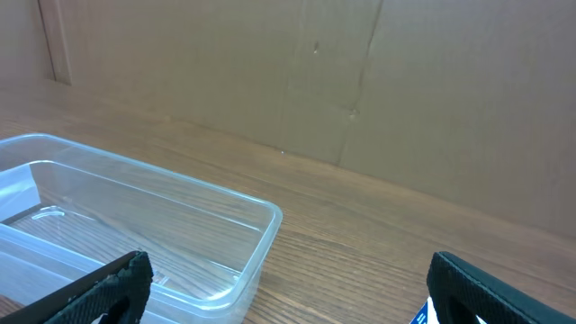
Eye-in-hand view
Fingertips to the container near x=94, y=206: how far?
=> Roughly 36.4 cm.
